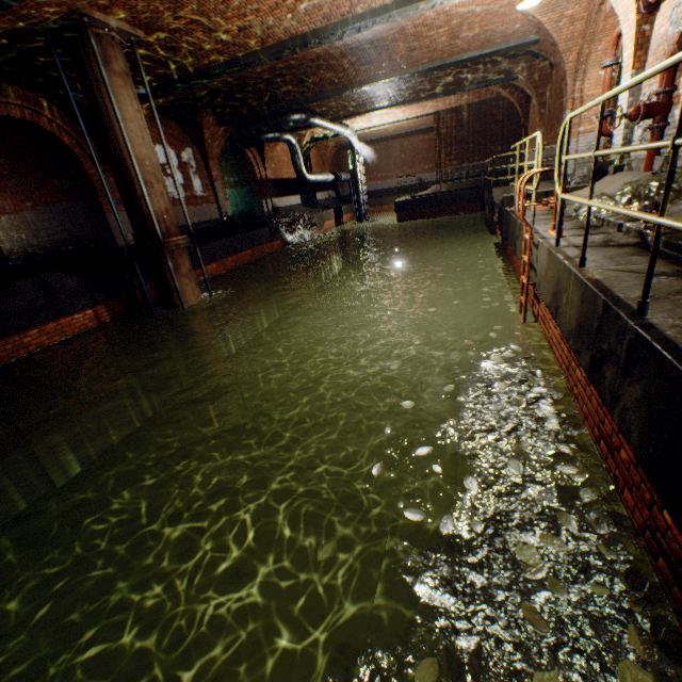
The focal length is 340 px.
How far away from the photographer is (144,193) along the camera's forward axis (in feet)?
25.1

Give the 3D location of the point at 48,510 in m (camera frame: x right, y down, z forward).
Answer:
(-6.41, 3.72, 7.47)

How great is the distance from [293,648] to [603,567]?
4.89 m

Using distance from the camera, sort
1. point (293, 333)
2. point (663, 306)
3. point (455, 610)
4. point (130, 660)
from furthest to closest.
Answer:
1. point (293, 333)
2. point (130, 660)
3. point (455, 610)
4. point (663, 306)

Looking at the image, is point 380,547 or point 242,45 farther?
point 242,45

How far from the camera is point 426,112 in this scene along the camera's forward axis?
65.8ft

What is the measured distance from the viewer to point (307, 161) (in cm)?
2534

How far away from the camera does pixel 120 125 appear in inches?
280

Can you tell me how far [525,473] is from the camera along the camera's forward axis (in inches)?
236

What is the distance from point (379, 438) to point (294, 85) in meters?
12.4

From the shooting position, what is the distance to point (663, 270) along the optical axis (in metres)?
2.73

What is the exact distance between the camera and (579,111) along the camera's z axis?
3.10 m

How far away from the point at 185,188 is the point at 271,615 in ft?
49.2

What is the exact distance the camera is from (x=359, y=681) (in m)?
4.61

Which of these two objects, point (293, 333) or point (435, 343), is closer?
point (435, 343)

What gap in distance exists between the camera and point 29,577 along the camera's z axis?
646cm

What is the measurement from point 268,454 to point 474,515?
5533 millimetres

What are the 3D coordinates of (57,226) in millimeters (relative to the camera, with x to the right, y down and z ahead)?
(-10898, -4396, 13086)

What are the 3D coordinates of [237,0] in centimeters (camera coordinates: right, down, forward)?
(-208, -681, 682)

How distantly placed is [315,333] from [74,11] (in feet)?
40.4

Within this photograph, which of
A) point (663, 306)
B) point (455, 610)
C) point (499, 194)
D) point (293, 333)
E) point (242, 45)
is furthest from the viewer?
point (293, 333)

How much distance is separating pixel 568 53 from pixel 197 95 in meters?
11.9

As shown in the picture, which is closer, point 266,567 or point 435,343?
point 266,567
